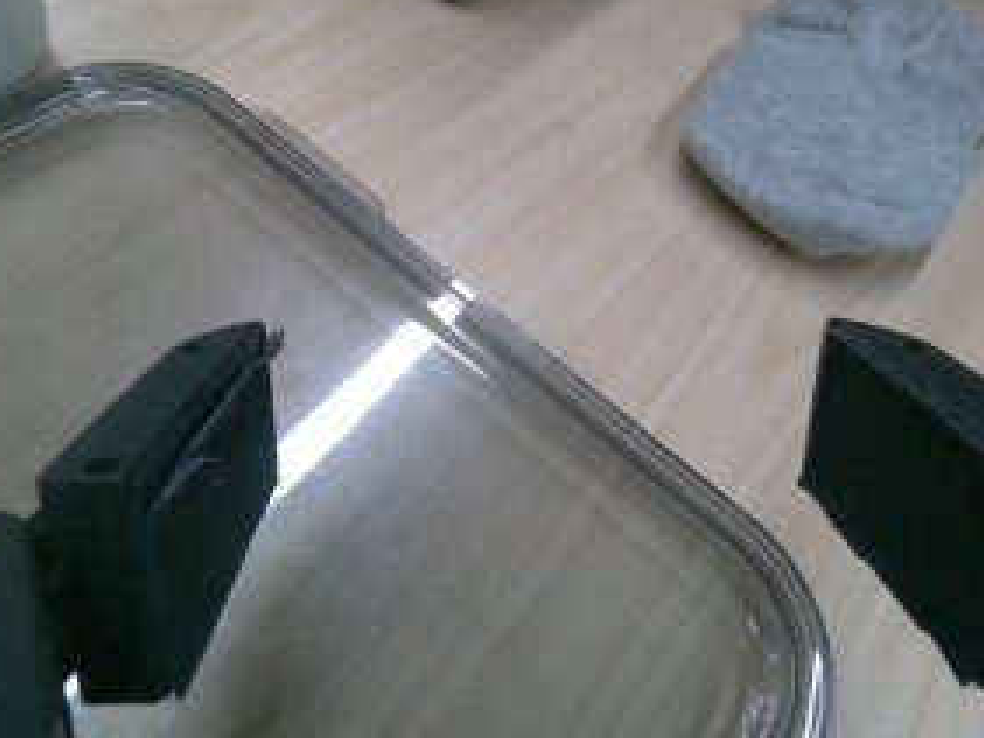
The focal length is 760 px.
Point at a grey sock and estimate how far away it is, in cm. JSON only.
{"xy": [849, 110], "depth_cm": 22.8}
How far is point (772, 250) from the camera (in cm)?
19.8
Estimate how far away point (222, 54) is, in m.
0.196
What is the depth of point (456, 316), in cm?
16.5
